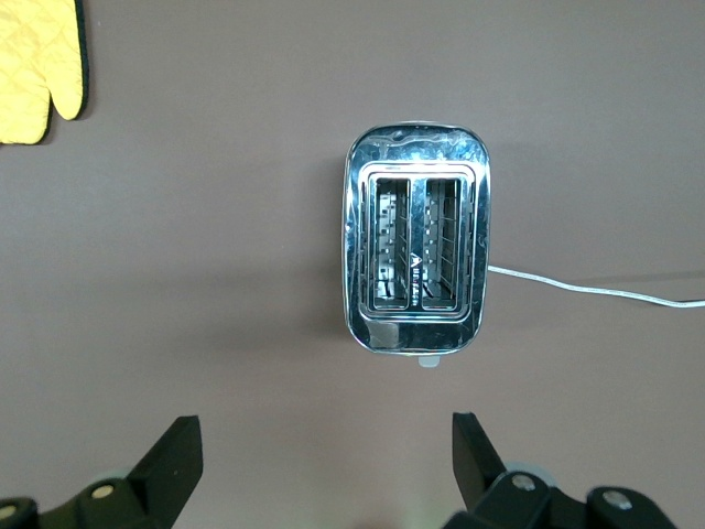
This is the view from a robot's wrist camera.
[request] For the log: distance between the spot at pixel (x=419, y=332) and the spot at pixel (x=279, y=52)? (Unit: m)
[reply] Straight line: 0.431 meters.
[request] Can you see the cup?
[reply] No.
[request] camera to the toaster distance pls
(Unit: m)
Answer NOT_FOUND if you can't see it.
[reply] I'd estimate 0.459 meters.
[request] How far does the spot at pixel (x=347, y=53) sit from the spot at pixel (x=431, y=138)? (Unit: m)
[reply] That's roughly 0.245 meters.
